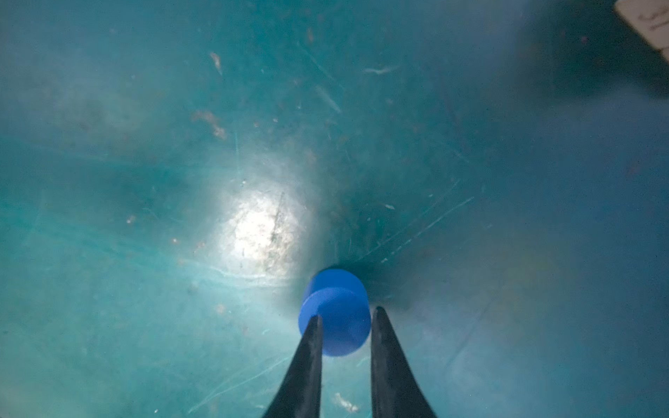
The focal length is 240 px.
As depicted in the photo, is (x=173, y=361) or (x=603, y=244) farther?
(x=173, y=361)

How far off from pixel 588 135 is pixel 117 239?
8.24 inches

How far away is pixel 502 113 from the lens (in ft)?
0.305

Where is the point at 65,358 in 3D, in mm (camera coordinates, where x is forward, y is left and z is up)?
(127, 138, -72)

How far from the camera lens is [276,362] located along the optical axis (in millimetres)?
123

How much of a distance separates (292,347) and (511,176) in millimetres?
124

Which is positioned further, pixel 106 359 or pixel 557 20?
pixel 106 359

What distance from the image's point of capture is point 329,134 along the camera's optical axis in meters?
0.097

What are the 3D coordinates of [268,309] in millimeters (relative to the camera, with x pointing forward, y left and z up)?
(117, 32, -45)

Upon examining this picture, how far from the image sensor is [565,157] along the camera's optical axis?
0.096 meters

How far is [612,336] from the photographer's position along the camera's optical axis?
4.50 inches

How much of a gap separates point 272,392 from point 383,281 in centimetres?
8.0

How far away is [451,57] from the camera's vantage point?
0.292 feet

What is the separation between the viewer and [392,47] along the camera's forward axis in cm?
8.9

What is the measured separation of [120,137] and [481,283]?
0.561 feet

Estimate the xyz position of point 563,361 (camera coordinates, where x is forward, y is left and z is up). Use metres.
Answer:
(0.118, -0.110, -0.068)

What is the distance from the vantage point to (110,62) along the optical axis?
0.306 feet

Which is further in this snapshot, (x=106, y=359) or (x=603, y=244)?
(x=106, y=359)

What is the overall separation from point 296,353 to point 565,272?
121 millimetres

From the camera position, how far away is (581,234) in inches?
4.08

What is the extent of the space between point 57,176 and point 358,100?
13.7cm
